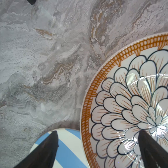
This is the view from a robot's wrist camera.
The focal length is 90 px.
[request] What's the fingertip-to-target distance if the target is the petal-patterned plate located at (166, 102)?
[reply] I'd put it at 4.2 inches.
